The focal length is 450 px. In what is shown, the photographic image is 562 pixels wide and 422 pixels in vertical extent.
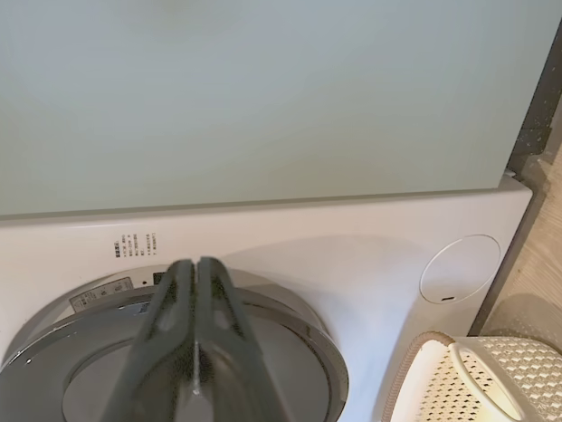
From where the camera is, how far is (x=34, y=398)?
0.498 metres

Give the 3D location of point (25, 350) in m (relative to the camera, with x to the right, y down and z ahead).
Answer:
(-0.278, 0.154, 0.439)

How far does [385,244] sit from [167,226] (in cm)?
26.1

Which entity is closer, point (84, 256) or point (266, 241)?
point (84, 256)

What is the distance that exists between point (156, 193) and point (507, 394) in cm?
40.6

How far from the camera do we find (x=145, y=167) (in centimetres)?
41.5

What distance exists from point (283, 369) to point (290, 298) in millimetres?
91

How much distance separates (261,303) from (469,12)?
0.347 m

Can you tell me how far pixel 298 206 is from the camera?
1.608 ft

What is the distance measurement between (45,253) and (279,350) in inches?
11.50

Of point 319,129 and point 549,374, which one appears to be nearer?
point 319,129

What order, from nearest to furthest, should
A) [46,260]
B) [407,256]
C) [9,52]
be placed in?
[9,52] → [46,260] → [407,256]

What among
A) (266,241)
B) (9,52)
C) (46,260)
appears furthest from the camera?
(266,241)

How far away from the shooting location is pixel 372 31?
414 mm

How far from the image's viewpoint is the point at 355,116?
1.484 ft

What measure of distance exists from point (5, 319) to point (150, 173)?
0.250 metres

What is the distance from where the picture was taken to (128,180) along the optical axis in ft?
1.362

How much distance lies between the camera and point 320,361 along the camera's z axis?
0.557m

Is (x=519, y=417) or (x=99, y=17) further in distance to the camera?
(x=519, y=417)

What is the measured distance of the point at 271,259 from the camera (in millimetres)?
513

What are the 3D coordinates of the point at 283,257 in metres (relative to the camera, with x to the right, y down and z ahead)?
(0.001, 0.054, 0.519)

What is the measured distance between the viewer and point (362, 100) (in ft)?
1.462

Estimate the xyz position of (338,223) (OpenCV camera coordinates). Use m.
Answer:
(0.061, 0.014, 0.513)
